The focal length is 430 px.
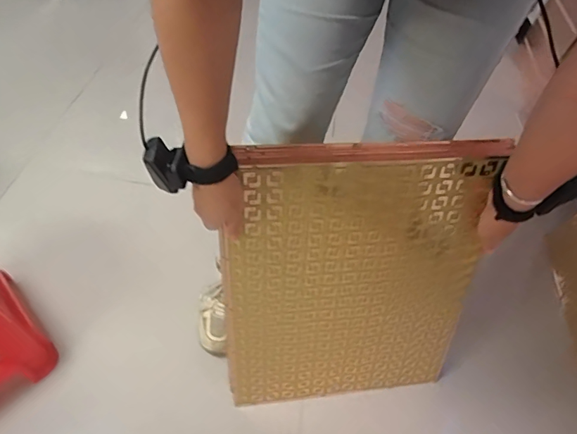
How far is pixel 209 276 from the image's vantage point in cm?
107.4

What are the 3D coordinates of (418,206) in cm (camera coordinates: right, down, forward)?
(18.0, -1.4, 59.4)

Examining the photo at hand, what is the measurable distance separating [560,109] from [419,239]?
282 millimetres

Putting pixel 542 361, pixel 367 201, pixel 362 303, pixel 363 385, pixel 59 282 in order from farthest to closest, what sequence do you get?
pixel 542 361
pixel 59 282
pixel 363 385
pixel 362 303
pixel 367 201

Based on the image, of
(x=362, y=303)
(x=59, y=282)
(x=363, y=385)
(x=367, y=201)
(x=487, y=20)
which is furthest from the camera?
(x=59, y=282)

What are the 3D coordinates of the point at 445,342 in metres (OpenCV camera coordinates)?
(0.284, 0.226, 0.778)

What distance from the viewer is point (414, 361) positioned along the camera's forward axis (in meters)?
0.79

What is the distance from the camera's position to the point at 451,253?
651 mm

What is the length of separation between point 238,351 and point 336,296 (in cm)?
19.2

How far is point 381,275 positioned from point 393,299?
6.2 centimetres

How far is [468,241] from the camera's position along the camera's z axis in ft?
2.10

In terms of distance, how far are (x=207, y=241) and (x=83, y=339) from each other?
1.185ft

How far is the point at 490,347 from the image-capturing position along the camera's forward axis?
4.167 feet

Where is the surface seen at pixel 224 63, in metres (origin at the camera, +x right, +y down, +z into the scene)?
(-0.061, -0.145, 0.406)

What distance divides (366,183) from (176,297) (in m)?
0.64

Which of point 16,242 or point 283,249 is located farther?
point 16,242

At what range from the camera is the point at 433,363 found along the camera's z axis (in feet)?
2.64

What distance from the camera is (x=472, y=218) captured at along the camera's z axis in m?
0.61

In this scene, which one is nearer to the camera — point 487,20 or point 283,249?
point 487,20

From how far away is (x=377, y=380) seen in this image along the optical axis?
0.81 meters

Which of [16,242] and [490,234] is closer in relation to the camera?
[490,234]

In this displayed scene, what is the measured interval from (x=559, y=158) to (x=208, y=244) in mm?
839

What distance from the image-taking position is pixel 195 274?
1.06 m
